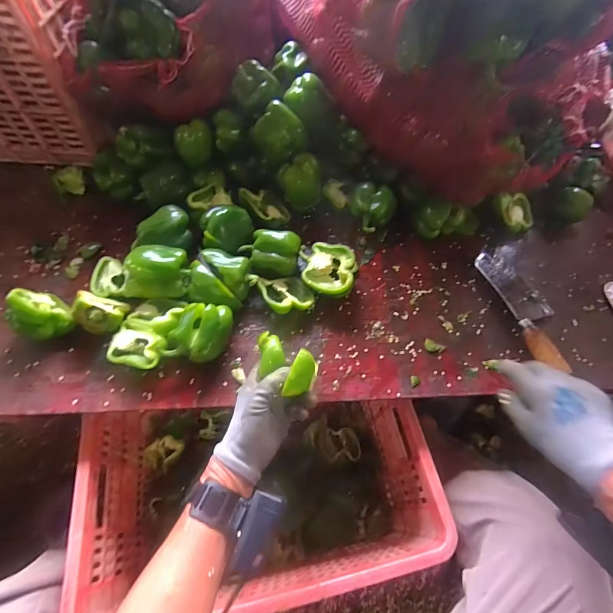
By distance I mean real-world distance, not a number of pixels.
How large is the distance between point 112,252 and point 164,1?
1.391 feet

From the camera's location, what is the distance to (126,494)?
60.1cm

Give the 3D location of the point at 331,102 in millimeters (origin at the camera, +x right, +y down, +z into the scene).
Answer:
(46, -372, 640)

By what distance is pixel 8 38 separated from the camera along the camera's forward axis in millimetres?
554

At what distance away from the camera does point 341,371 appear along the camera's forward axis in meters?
0.527

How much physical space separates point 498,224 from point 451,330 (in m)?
0.268

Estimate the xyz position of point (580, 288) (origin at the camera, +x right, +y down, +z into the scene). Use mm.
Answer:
(498, -32, 638)

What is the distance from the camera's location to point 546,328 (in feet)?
1.948

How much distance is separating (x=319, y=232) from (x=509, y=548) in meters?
0.552

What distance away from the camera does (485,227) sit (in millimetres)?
694

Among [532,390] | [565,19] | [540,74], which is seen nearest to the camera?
[532,390]

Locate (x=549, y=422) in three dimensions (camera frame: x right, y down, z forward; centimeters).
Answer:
(25.9, 12.4, 37.5)

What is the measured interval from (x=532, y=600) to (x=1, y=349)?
745mm

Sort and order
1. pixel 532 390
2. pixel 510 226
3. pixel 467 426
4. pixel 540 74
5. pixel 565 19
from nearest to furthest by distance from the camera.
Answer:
pixel 532 390, pixel 565 19, pixel 540 74, pixel 510 226, pixel 467 426

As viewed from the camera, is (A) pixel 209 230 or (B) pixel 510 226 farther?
(B) pixel 510 226

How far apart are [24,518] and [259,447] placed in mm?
675

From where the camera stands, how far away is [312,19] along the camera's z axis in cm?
65.5

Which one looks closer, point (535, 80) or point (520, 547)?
point (520, 547)

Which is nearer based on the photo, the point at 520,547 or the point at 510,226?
the point at 520,547

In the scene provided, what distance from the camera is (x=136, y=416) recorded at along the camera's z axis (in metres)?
0.681

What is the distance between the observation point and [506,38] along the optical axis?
0.499 metres

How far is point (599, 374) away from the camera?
55.2 cm

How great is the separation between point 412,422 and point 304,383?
254mm
